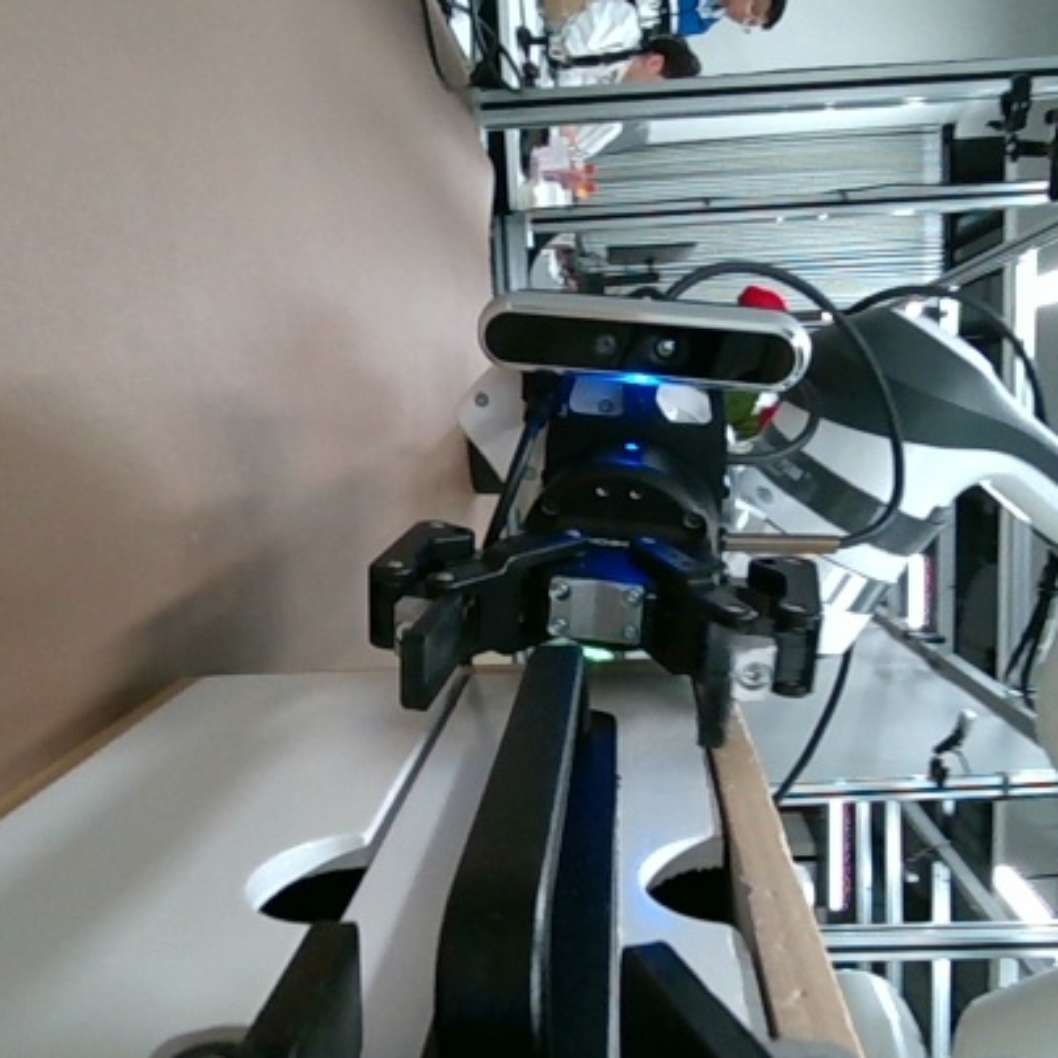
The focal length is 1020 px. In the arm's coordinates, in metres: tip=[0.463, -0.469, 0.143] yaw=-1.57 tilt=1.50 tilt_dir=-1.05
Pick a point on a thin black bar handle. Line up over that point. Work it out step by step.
Thin black bar handle: at (523, 817)
Going straight down, the gripper lands at: (495, 976)
Offset right in the image: about -0.017 m, ignoring height (the point only appears right of the landing spot because of the viewpoint)
Offset up in the image: about 0.022 m
Image right, in the arm's axes = (cos(yaw), sin(yaw)) = (cos(-1.57), sin(-1.57)) = (0.001, -1.000)
Image up, in the arm's axes = (-sin(yaw), cos(yaw)) = (1.000, 0.001)
Move = offset right * image right + offset up * image up = -0.017 * (0.001, -1.000) + 0.022 * (1.000, 0.001) = (0.022, 0.017) m
Target = tip + move = (0.463, -0.469) + (0.022, 0.017) = (0.485, -0.452) m
Distance to move = sqrt(0.022^2 + 0.017^2) = 0.028 m
Lined up before the move (within 0.02 m)? 0.028 >= 0.02, so no
